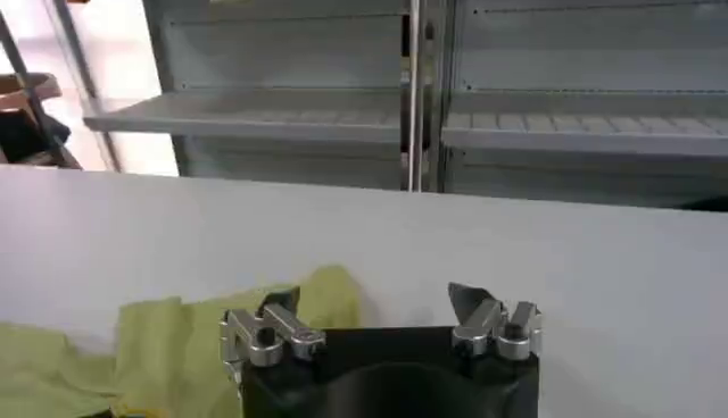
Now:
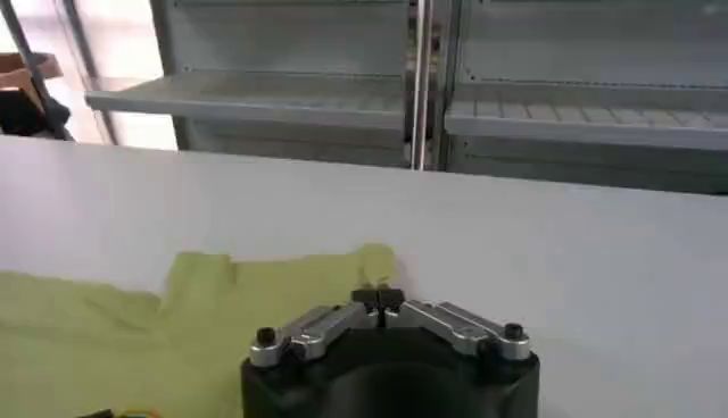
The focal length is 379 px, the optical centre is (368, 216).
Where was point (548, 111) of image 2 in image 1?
[545, 121]
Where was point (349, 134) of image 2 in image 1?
[347, 147]
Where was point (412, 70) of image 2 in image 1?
[407, 85]
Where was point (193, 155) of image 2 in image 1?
[187, 180]
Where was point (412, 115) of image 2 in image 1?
[409, 128]
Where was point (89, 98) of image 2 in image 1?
[87, 119]
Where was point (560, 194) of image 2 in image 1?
[558, 214]
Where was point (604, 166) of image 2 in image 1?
[604, 172]
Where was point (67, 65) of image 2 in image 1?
[66, 84]
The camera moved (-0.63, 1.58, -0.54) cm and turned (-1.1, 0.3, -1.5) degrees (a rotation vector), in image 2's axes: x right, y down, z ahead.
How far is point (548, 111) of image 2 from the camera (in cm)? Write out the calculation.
In image 1: (545, 121)
Lens distortion: small
Corrected for the turn = (545, 121) rotated by (1.1, -0.3, 1.5) degrees = (546, 118)
Parallax in y = 118 - 111 = 7 px, too small to triangulate
Depth by eye ≈ 84.9 cm
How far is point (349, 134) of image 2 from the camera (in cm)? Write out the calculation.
In image 1: (347, 147)
Lens distortion: small
Corrected for the turn = (347, 147) rotated by (1.1, -0.3, 1.5) degrees = (347, 139)
Parallax in y = 139 - 134 = 5 px, too small to triangulate
Depth by eye ≈ 124.7 cm
